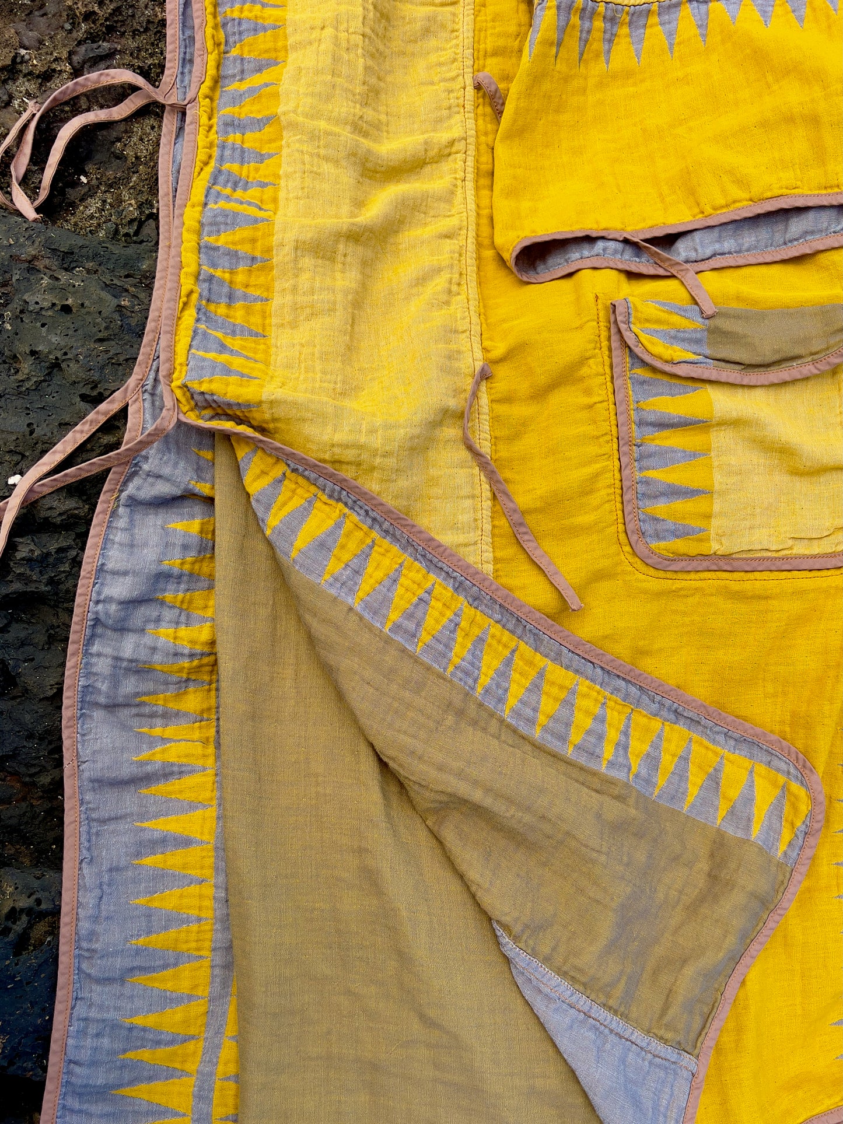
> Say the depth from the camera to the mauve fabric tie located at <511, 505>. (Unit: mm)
It's roughly 712 millimeters from the lens.
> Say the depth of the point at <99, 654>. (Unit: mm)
It's roughly 684 millimeters from the lens.
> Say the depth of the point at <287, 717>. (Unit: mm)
It's roughly 688 millimeters from the lens.
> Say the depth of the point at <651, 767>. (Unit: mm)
It's roughly 702 millimeters from the lens.
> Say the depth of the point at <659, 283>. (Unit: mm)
It's roughly 730 millimeters from the lens.
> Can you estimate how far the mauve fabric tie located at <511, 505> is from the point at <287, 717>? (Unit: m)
Just about 0.207 meters.
